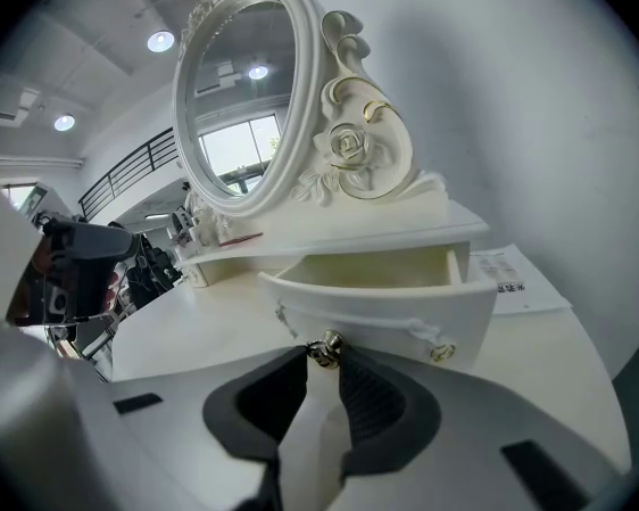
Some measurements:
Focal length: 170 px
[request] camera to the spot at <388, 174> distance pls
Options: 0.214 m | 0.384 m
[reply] 0.214 m
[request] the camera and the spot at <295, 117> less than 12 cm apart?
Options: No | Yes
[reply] No
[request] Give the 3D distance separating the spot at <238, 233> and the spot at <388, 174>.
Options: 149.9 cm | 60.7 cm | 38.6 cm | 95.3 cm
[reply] 38.6 cm
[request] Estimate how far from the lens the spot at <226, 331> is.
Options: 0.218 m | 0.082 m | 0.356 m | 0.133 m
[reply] 0.218 m
